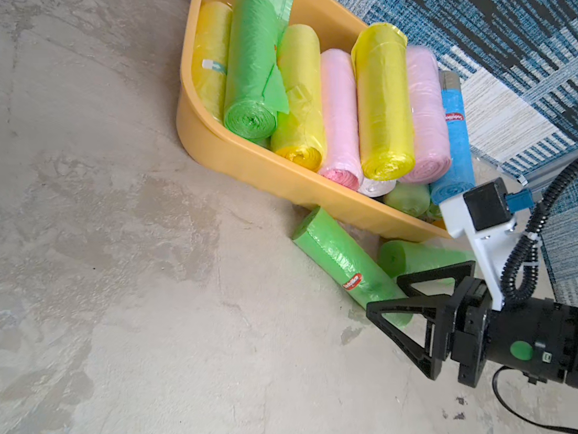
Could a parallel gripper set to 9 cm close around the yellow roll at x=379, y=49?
Yes.
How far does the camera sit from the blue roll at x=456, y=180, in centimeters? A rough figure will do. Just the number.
35
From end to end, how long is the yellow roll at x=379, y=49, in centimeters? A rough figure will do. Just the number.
14
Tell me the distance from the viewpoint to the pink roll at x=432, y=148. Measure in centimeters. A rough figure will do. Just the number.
33
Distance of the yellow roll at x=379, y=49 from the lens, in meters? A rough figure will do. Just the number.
0.33
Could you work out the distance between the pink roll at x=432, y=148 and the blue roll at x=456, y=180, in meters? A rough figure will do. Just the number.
0.05
